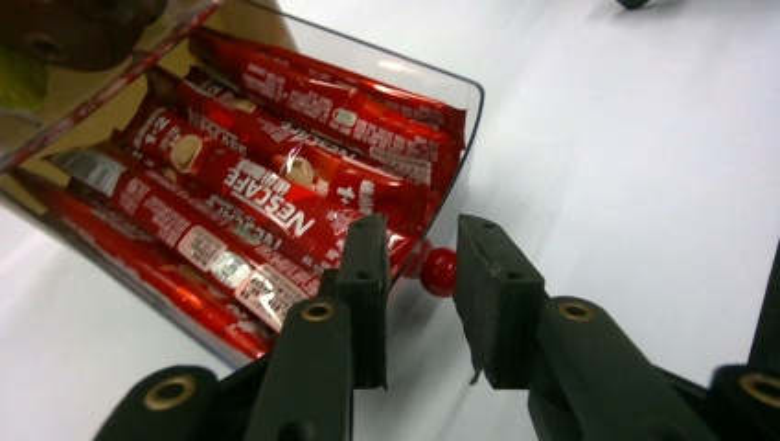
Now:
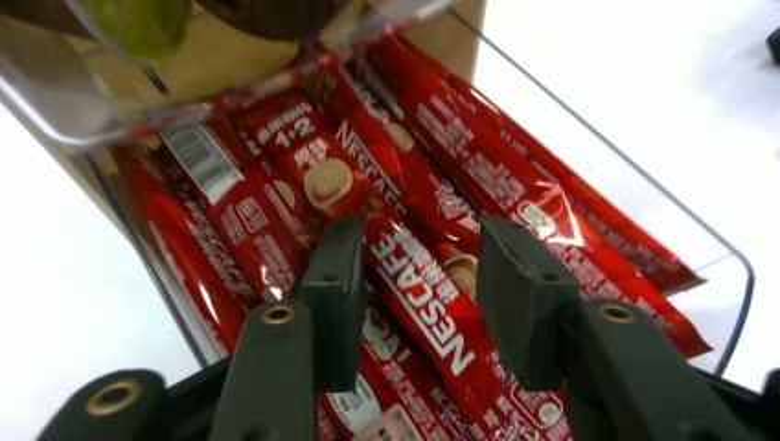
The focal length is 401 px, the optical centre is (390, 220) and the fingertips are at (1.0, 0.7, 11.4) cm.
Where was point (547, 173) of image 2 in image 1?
[346, 85]
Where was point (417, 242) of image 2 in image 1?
[254, 164]
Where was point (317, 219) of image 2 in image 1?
[193, 182]
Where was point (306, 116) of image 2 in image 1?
[161, 115]
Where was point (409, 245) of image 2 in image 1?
[248, 168]
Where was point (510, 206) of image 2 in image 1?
[327, 118]
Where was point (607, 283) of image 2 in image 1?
[396, 137]
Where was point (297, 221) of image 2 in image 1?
[176, 185]
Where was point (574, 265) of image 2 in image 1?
[374, 135]
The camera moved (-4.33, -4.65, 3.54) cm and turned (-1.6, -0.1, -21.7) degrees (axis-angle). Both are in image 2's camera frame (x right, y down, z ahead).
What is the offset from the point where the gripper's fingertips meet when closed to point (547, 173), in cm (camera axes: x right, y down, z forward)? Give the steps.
Match in image 1: (346, 85)
Lens distortion: small
Corrected for the turn = (346, 85) rotated by (1.6, 0.1, 21.7) degrees = (402, 66)
Disparity in x = 402 − 547 = -145 px
Pixels from centre = 402 − 390 = 12 px
Depth = (focal length × move right − pixels from centre × move ahead) ÷ disparity = (401 × (-4.33) − 12 × 3.54) ÷ (-145) = (-1736.33 − 42.48) ÷ (-145) = -1778.81 ÷ (-145) = 12.3 cm
Right of the camera = (x − centre x) × depth ÷ focal length = (547 − 390) × 12.3 ÷ 401 = 4.8 cm
Down from the camera = (y − centre y) × depth ÷ focal length = (173 − 220) × 12.3 ÷ 401 = -1.4 cm
Offset = (right, down, depth) − fingertips = (4.8, -1.4, 12.3) − (1.0, 0.7, 11.4) = (3.8, -2.1, 0.9) cm
If I closed now, would that point be between the fingertips? no
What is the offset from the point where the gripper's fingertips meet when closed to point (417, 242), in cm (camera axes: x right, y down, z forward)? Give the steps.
Match in image 1: (254, 164)
Lens distortion: small
Corrected for the turn = (254, 164) rotated by (1.6, 0.1, 21.7) degrees = (287, 106)
Disparity in y = 106 − 242 = -136 px
Pixels from centre = 106 − 220 = -114 px
Depth = (focal length × move down − pixels from centre × move ahead) ÷ disparity = (401 × (-4.65) − (-114) × 3.54) ÷ (-136) = (-1864.65 − (-403.56)) ÷ (-136) = -1461.09 ÷ (-136) = 10.7 cm
Right of the camera = (x − centre x) × depth ÷ focal length = (417 − 390) × 10.7 ÷ 401 = 0.7 cm
Down from the camera = (y − centre y) × depth ÷ focal length = (242 − 220) × 10.7 ÷ 401 = 0.6 cm
Offset = (right, down, depth) − fingertips = (0.7, 0.6, 10.7) − (1.0, 0.7, 11.4) = (-0.3, -0.1, -0.7) cm
If I closed now, would that point be between the fingertips? yes
